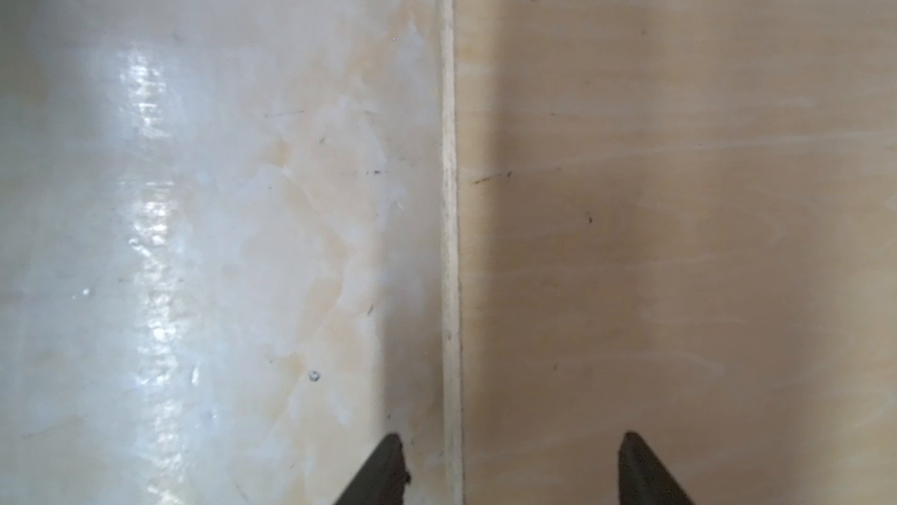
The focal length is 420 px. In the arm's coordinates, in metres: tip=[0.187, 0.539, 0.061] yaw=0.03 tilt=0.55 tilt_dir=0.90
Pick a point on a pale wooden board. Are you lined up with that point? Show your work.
Pale wooden board: pixel (779, 97)
Going straight down, the gripper lands at: (474, 414)
Error right in the picture: about 0.112 m
Error up in the picture: about 0.090 m
Picture right, in the arm's axes = (cos(yaw), sin(yaw)) = (cos(0.03), sin(0.03)) = (1.000, 0.030)
Picture up, in the arm's axes = (-sin(yaw), cos(yaw)) = (-0.030, 1.000)
Move = error right * picture right + error up * picture up = 0.112 * (1.000, 0.030) + 0.090 * (-0.030, 1.000) = (0.109, 0.093) m
New position = tip + move = (0.187, 0.539) + (0.109, 0.093) = (0.296, 0.632) m
Length of the move = sqrt(0.109^2 + 0.093^2) = 0.143 m
Lined up (within 0.02 m)? 0.143 >= 0.02, so no
